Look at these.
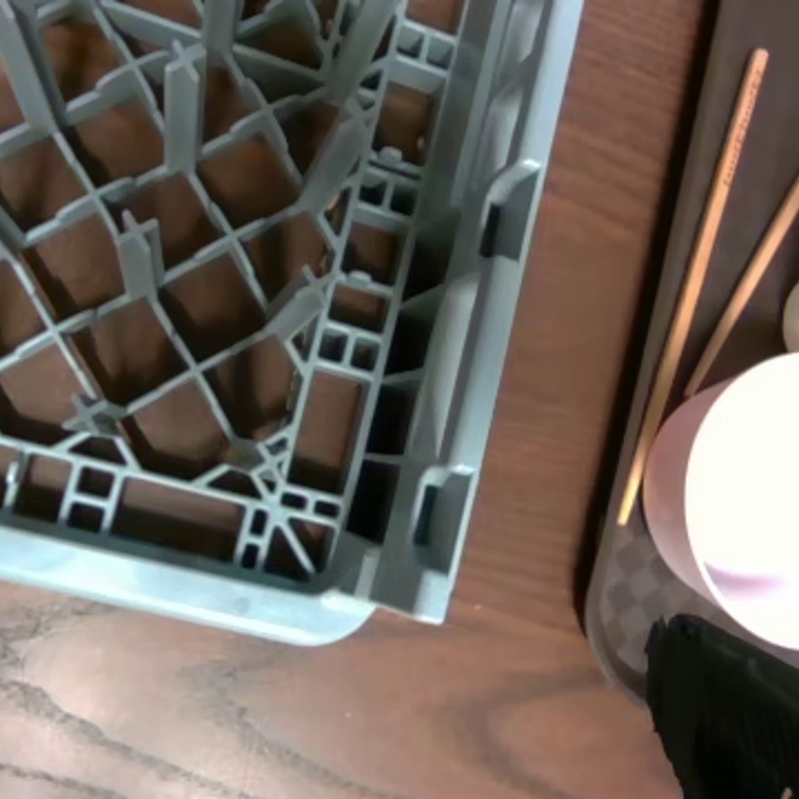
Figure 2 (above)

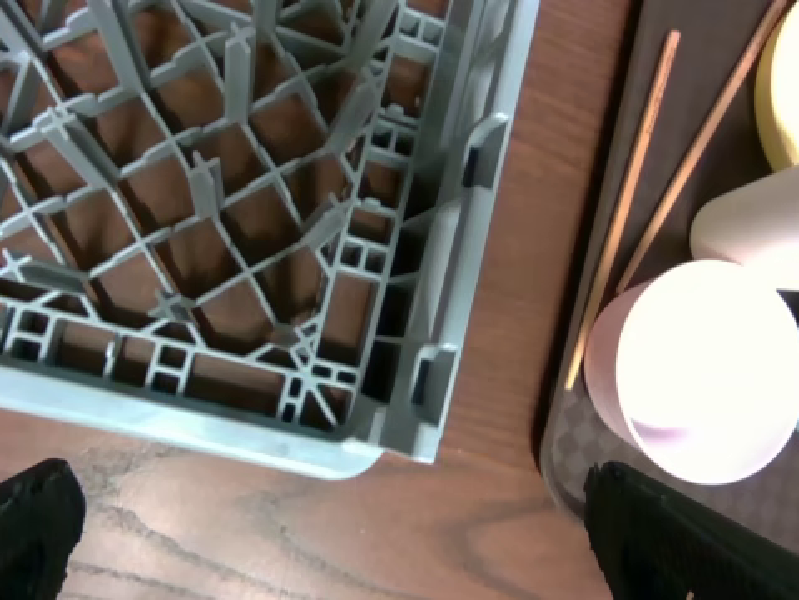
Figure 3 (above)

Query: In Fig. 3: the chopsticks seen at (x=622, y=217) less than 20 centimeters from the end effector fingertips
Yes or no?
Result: No.
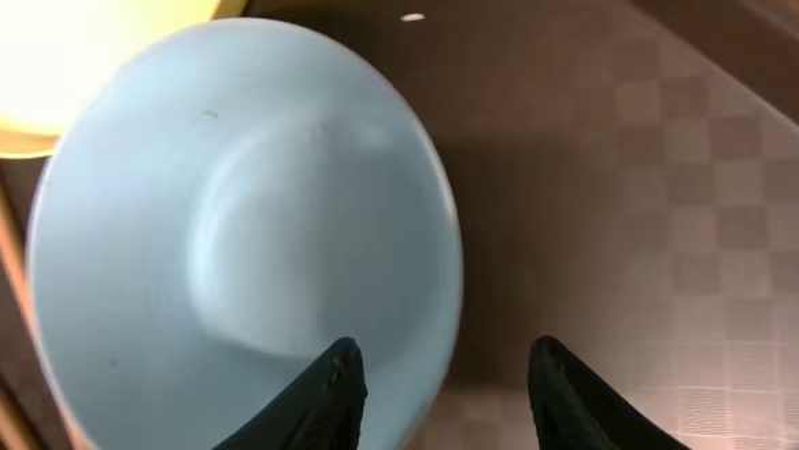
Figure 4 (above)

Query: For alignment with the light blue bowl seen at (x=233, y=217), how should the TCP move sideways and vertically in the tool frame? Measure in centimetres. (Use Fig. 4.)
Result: 6.0 centimeters to the left, then 1.1 centimeters up.
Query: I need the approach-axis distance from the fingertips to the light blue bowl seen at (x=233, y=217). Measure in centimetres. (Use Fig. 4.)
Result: 4.6 centimeters.
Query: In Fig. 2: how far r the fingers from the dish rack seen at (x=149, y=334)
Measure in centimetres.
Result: 21.2 centimeters.
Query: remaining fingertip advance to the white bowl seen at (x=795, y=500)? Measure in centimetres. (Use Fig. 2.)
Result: 20.3 centimeters.
